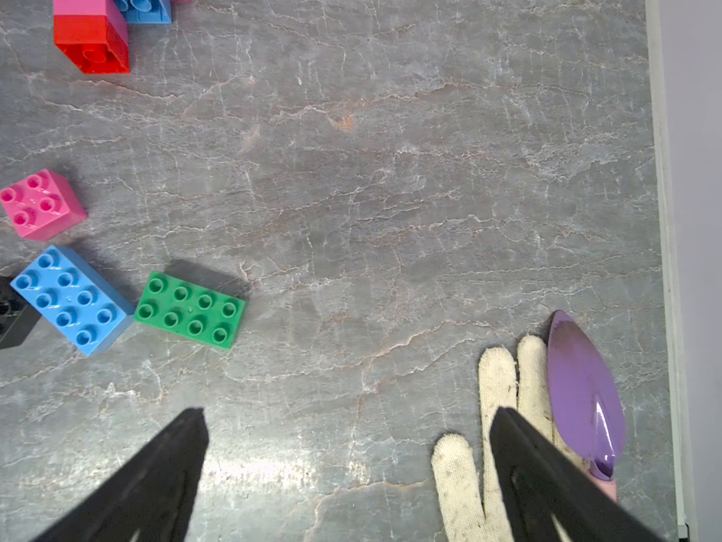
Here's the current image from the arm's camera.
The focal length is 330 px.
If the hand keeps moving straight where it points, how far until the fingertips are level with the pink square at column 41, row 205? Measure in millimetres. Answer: Something like 129 millimetres.
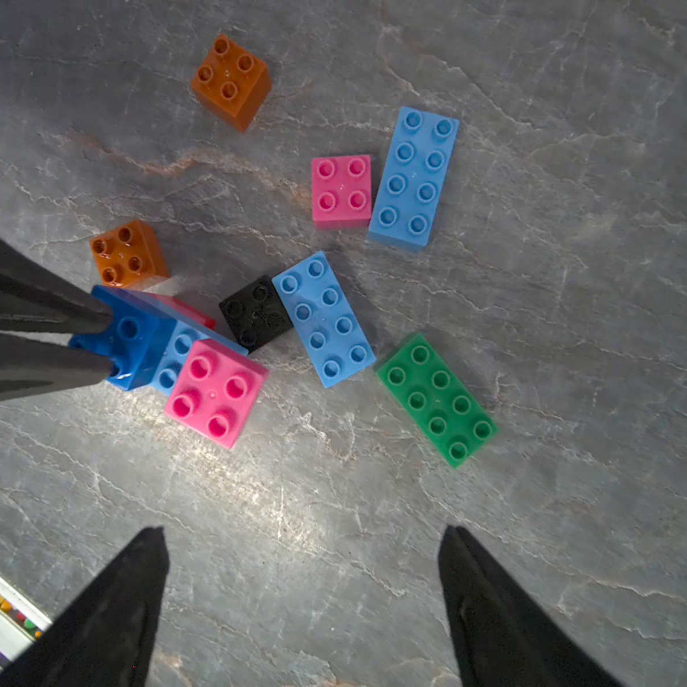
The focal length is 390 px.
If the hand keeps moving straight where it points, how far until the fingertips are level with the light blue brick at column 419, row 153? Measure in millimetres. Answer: Something like 160 millimetres.
